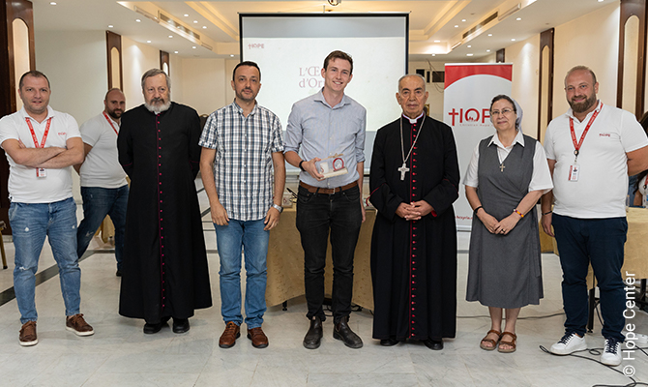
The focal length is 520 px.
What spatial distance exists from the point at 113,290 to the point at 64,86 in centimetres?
783

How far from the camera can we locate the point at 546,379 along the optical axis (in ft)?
9.50

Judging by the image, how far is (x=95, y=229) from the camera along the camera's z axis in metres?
4.58

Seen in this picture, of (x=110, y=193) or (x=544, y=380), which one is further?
(x=110, y=193)

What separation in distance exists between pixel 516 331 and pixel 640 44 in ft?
20.7

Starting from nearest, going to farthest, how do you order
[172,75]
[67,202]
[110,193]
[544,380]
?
[544,380]
[67,202]
[110,193]
[172,75]

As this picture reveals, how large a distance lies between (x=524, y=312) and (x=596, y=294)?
0.92m

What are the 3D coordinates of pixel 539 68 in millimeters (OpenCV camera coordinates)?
(5079, -2956, 12359)

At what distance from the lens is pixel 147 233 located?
343 centimetres

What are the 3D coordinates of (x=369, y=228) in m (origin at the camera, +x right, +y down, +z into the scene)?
(0.34, 0.26, 3.88)

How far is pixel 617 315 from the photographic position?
3146 millimetres

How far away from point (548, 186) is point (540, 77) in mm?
10156

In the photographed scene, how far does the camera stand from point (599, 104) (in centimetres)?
313

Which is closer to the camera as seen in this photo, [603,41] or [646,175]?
[646,175]

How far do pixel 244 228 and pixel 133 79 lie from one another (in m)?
10.3

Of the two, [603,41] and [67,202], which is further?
[603,41]

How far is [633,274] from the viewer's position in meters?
3.44

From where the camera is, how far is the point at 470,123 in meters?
7.28

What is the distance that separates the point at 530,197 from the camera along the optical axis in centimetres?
311

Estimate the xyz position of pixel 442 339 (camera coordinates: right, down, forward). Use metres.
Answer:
(0.79, 0.97, 3.48)

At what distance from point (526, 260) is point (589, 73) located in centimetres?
117

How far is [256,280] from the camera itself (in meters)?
3.39

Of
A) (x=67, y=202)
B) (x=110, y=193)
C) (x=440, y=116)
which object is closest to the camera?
(x=67, y=202)
